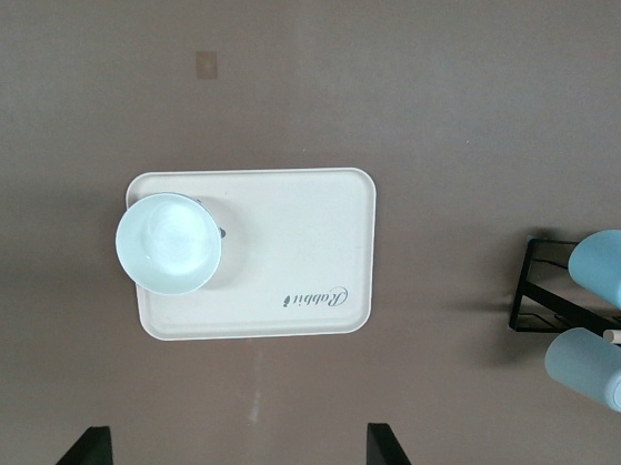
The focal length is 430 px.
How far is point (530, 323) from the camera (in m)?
0.600
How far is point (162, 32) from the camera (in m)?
0.480
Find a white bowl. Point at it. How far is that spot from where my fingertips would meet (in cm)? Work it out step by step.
Where the fingertips would meet: pixel (242, 432), depth ≈ 16.4 cm
White bowl: pixel (168, 240), depth ≈ 53.0 cm
Ahead = object depth - fingertip depth = 53.0 - 16.4 = 36.6 cm
Right of the fingertips ≈ -11.4 cm
Down from the fingertips ≈ -9.9 cm
Straight-line distance = √(ahead² + right² + down²) = √(36.6² + (-11.4)² + (-9.9)²) = 39.6 cm
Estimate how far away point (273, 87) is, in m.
0.502
